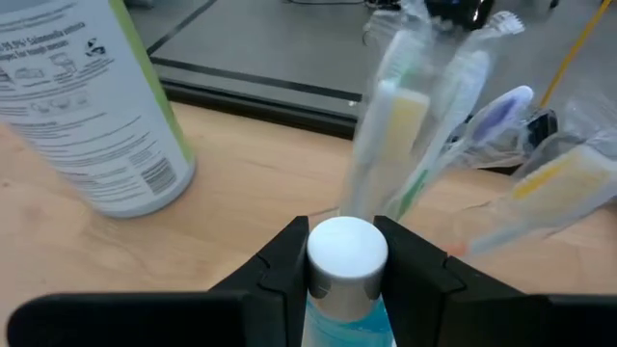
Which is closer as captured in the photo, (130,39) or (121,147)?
(130,39)

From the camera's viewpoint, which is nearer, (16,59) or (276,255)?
(276,255)

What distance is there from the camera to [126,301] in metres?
0.035

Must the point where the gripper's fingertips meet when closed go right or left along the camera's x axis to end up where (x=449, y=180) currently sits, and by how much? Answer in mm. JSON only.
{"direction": "right", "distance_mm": 125}

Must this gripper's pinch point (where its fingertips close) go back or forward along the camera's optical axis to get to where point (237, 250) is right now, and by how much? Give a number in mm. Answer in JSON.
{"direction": "forward", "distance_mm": 157}

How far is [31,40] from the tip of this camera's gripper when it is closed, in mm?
183

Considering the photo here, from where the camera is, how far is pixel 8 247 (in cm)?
27.2

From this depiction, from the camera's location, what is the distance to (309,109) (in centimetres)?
34.6

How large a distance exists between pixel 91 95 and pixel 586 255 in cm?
38.5

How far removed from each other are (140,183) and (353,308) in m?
0.230

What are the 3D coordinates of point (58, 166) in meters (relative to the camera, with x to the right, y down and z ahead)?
(-0.189, -0.007, 0.232)

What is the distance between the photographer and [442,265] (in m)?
0.069

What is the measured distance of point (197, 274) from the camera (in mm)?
254

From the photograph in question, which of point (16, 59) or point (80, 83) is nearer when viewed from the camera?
point (16, 59)

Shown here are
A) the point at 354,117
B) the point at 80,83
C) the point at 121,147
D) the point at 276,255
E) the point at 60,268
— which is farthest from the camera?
the point at 354,117

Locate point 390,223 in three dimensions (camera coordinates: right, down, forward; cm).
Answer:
(2.6, 1.5, 9.8)

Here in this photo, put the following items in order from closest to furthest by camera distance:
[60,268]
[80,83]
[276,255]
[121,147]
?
[276,255] → [80,83] → [121,147] → [60,268]

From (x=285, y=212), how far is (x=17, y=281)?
226mm

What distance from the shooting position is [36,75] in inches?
6.68

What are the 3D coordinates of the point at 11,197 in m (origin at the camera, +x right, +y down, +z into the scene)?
(-0.293, 0.022, 0.303)

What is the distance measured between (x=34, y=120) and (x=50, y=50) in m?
0.052

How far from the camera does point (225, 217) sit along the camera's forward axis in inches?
11.22

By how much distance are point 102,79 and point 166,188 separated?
114mm

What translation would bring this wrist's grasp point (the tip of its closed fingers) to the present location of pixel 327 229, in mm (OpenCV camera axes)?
(-5, -2, -18)

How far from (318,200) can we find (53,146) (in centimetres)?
20.5

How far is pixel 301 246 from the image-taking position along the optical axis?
3.16 inches

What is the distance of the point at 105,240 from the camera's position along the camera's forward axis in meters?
0.274
